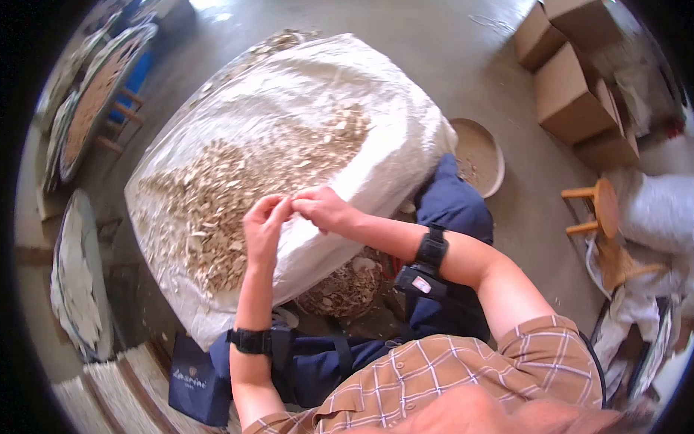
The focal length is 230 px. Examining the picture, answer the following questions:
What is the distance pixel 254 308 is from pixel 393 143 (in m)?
0.386

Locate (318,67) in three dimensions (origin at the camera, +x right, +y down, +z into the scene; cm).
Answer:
(-7.2, -35.0, 45.1)

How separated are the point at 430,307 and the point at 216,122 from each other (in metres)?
0.653

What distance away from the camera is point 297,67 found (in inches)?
18.71

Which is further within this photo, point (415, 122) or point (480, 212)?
point (415, 122)

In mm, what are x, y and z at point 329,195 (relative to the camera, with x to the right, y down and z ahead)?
(-24, -29, 315)

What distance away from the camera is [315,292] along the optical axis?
0.675 meters

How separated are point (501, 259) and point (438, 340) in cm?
13.6

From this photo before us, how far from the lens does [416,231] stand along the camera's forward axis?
0.297 m

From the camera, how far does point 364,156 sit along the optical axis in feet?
1.455

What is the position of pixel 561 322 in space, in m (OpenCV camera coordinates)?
(0.218, 0.105, 0.137)

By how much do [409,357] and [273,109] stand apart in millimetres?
550

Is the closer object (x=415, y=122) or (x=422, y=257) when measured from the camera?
(x=422, y=257)

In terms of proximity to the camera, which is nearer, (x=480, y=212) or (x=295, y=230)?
(x=480, y=212)

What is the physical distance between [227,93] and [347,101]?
330 millimetres

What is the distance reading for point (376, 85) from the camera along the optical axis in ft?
1.491

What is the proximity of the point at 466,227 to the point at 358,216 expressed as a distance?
0.160m

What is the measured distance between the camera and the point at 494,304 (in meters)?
0.231

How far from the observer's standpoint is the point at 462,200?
0.310 meters

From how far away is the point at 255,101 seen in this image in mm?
475

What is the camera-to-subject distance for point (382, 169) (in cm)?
42.9
